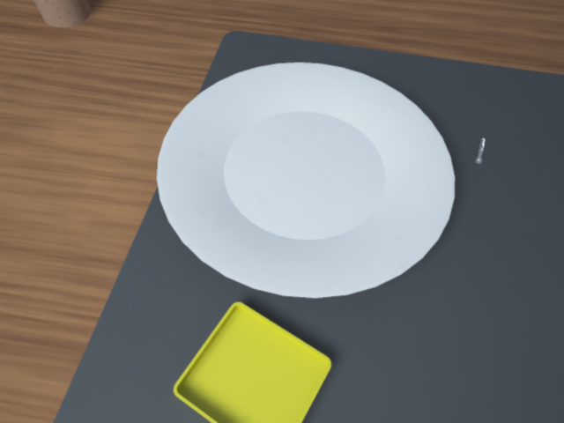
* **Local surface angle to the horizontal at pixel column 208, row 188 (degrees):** 21°
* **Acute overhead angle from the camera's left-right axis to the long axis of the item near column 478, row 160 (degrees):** 67°
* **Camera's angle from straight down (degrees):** 32°
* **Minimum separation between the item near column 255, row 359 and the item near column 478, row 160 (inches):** 7.7 inches
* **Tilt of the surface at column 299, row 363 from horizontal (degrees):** 0°
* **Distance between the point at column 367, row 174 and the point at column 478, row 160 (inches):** 3.6 inches
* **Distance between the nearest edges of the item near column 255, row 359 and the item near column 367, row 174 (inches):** 0.5 inches
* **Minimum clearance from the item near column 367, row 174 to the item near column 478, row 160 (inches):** 1.2 inches
